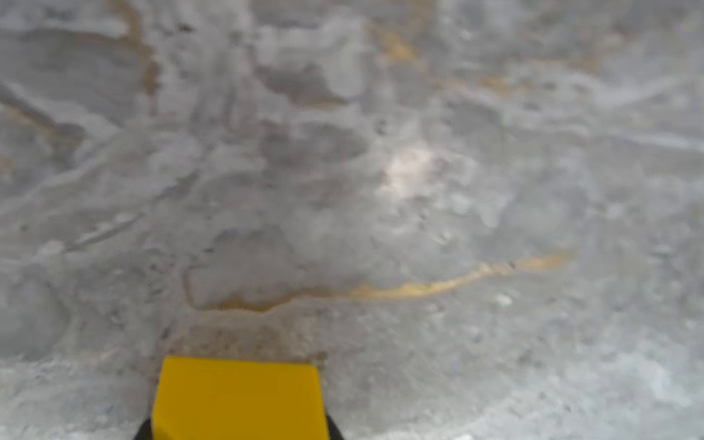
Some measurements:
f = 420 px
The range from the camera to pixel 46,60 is 0.049 metres.
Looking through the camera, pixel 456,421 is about 0.101 metres away.
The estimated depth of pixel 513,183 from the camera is 0.075 metres.
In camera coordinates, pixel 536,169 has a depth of 0.075 metres.
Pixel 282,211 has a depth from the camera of 0.069 metres.
